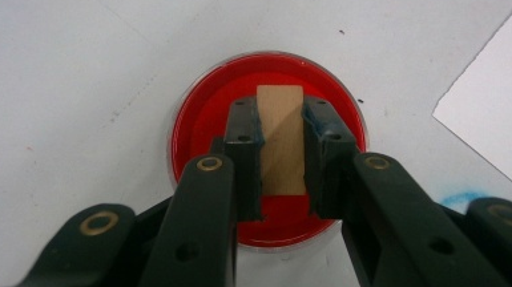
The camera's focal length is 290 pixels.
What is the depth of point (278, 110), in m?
0.101
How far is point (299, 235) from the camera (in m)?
0.109
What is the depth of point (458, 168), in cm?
12.7
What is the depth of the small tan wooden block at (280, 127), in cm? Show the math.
True span ≈ 3.8 cm
Edge pixels: (279, 86), (282, 194)
Apparent span = √((282 − 279)² + (194 − 86)²) = 108 px
Depth = focal length × true span / apparent span = 290 × 3.8 / 108 = 10.2 cm
